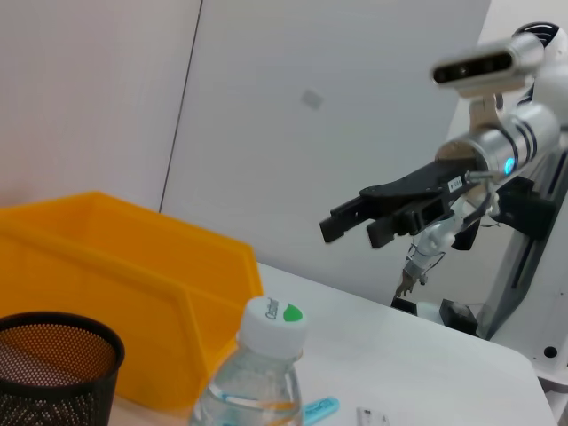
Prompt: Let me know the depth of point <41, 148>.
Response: Close to 564 millimeters.

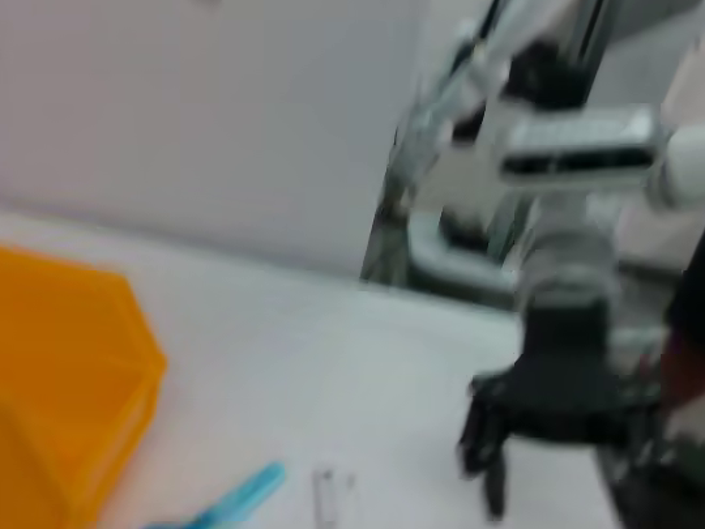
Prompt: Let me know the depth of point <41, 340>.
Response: Close to 579 millimeters.

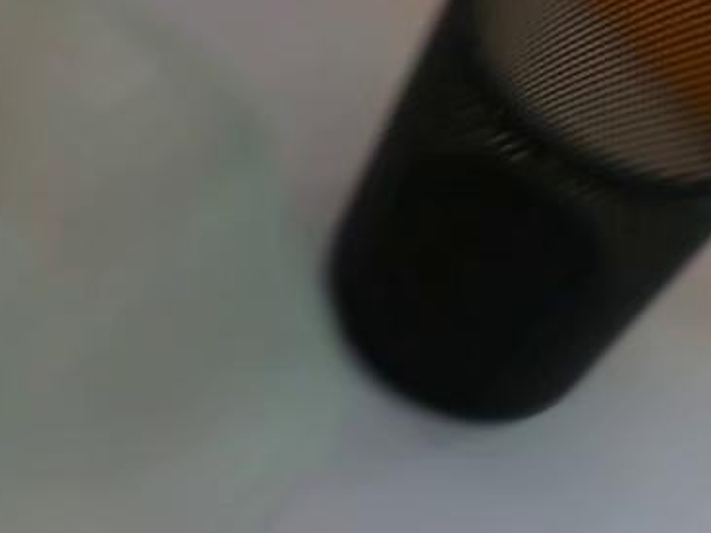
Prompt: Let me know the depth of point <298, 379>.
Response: Close to 290 millimeters.

